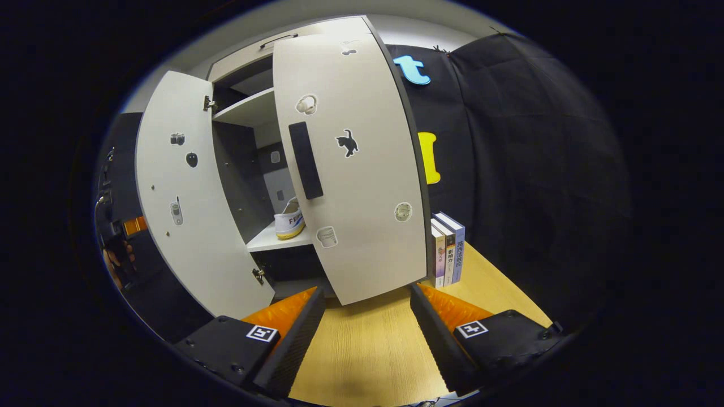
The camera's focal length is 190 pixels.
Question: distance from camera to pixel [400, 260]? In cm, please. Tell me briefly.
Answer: 42.3 cm from the camera.

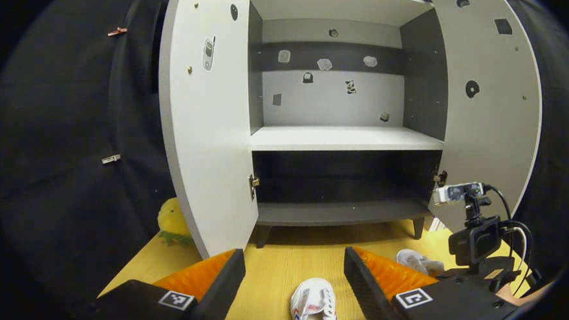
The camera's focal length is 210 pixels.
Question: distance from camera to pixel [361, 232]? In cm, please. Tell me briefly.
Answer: 56.3 cm from the camera.

